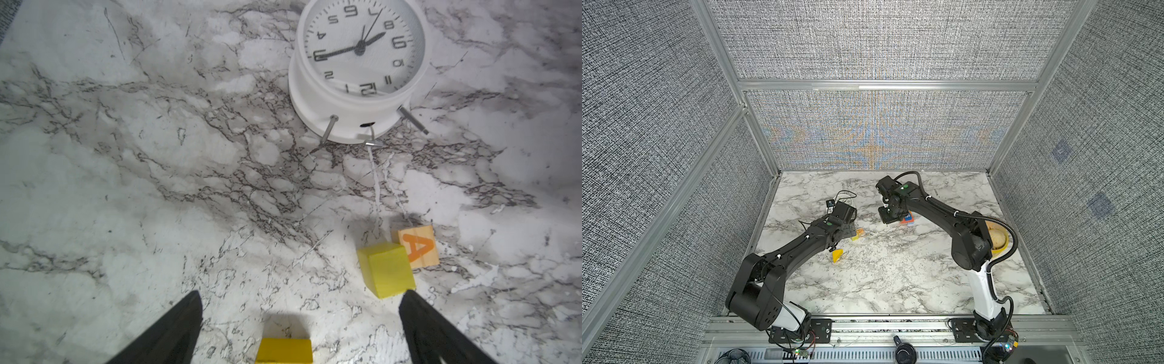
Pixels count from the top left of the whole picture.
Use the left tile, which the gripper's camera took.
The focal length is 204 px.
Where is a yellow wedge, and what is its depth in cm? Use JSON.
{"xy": [284, 349], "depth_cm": 15.5}
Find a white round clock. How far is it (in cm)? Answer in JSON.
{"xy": [355, 69], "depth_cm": 15.8}
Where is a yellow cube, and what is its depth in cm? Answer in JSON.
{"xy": [386, 269], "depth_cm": 15.1}
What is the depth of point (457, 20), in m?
0.21
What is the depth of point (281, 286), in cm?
17.6
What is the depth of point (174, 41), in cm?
20.8
